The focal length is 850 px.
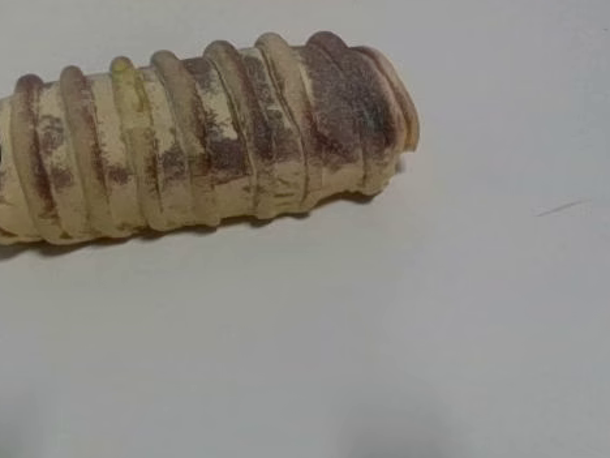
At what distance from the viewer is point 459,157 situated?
31.6cm

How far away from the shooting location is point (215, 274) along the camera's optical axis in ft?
0.88

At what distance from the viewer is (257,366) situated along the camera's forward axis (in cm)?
24.2

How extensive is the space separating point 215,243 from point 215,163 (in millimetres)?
28

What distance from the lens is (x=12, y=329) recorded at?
0.815ft

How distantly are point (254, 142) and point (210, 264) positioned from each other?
0.04 m

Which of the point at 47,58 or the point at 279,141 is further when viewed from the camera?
the point at 47,58

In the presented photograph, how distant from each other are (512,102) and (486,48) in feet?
0.14

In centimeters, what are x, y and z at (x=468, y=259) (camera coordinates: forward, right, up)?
(27.5, 5.2, -0.9)

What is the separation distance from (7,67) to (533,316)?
0.24 m

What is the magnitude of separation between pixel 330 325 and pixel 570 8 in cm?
23.3

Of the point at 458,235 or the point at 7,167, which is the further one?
the point at 458,235

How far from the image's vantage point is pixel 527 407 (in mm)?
234

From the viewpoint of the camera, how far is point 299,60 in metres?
0.28

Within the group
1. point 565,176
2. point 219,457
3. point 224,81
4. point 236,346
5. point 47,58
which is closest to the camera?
point 219,457

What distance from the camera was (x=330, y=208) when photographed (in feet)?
0.96

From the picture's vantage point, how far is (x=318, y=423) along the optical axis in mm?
228

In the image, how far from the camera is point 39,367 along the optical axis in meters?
0.24

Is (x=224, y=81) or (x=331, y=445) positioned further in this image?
(x=224, y=81)

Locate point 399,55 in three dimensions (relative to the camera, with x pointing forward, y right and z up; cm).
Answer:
(37.0, 4.1, 7.6)

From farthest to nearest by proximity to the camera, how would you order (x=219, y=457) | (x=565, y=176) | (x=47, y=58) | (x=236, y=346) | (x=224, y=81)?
1. (x=47, y=58)
2. (x=565, y=176)
3. (x=224, y=81)
4. (x=236, y=346)
5. (x=219, y=457)

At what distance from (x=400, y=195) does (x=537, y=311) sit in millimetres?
64

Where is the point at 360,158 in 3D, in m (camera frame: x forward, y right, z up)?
(0.276, 0.018, 0.023)
